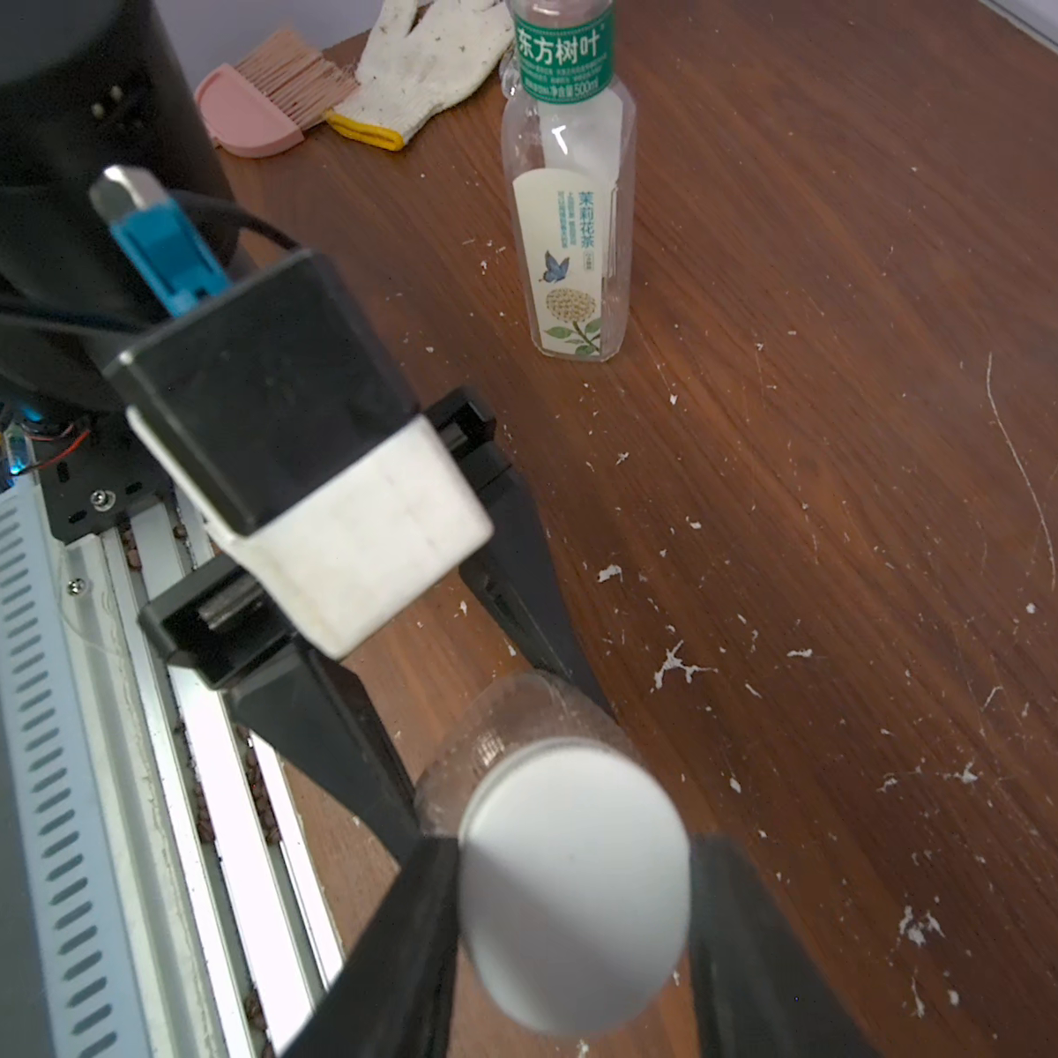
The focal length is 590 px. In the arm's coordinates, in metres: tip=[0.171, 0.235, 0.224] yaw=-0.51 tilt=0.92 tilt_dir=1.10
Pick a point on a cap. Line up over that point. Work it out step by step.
Cap: at (577, 904)
Where the gripper would land: (552, 870)
Error right in the image: about 0.004 m
Error up in the image: about -0.005 m
Image right, in the arm's axes = (cos(yaw), sin(yaw)) = (cos(-0.51), sin(-0.51)) = (0.873, -0.488)
Image up, in the arm's axes = (-sin(yaw), cos(yaw)) = (0.488, 0.873)
Move = error right * image right + error up * image up = 0.004 * (0.873, -0.488) + (-0.005) * (0.488, 0.873) = (0.001, -0.006) m
Goal = tip + move = (0.171, 0.235) + (0.001, -0.006) = (0.172, 0.229) m
Distance to move = sqrt(0.001^2 + (-0.006)^2) = 0.006 m
Lined up already (within 0.02 m)? 0.006 < 0.02, so yes
